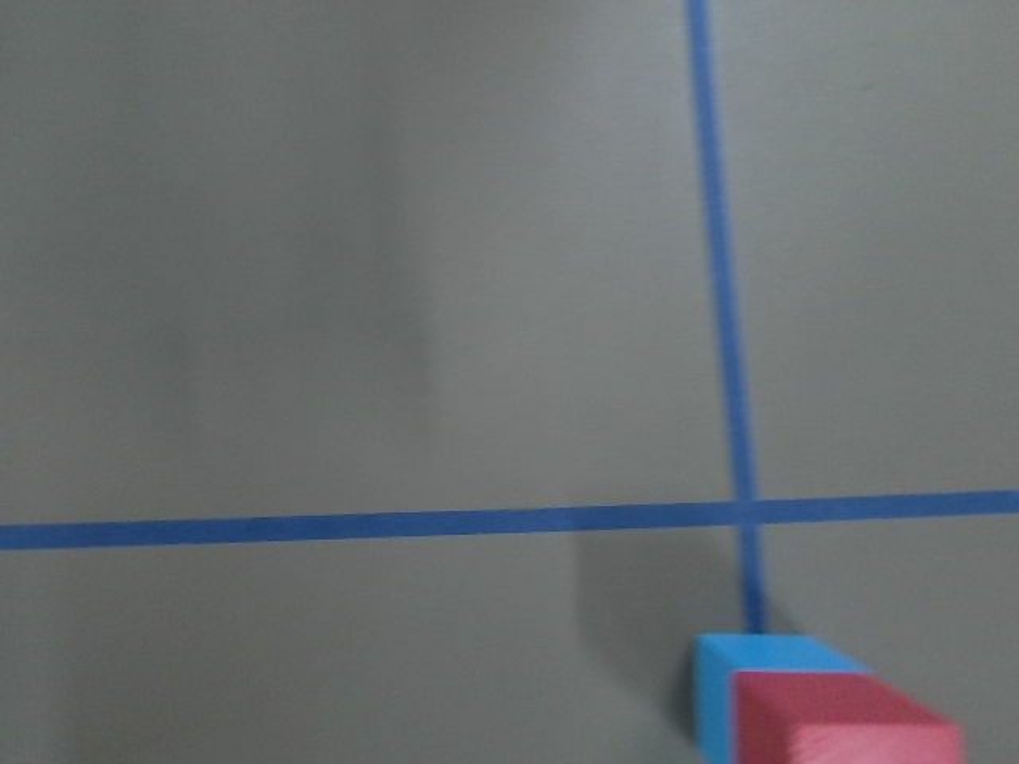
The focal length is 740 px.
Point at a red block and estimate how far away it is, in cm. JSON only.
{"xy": [798, 717], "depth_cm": 22.0}
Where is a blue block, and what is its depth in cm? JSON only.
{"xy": [723, 653], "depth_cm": 28.0}
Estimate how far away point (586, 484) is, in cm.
31.1
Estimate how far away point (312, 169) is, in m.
0.31
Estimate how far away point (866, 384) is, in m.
0.32
